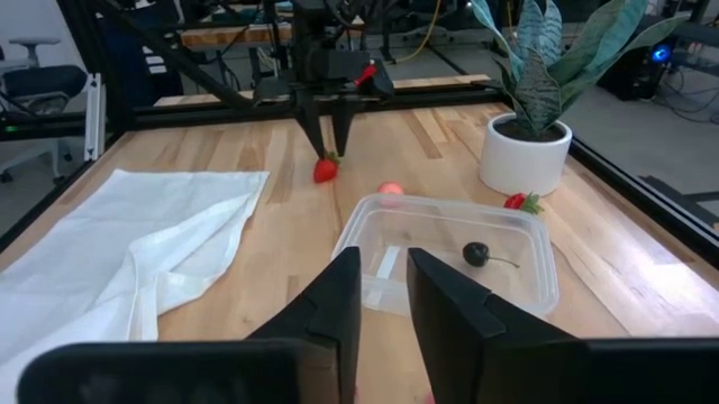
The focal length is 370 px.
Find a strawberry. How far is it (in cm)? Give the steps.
Pixel: (328, 164)
Edge pixels: (326, 153), (326, 181)
Apparent size = 181 - 153 = 28 px
Physical size ≈ 3.8 cm
Depth = focal length * physical size / apparent size = 370 * 3.8 / 28 = 50.2 cm
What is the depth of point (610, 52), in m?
0.363
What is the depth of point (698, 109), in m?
3.013
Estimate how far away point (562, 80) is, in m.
0.386
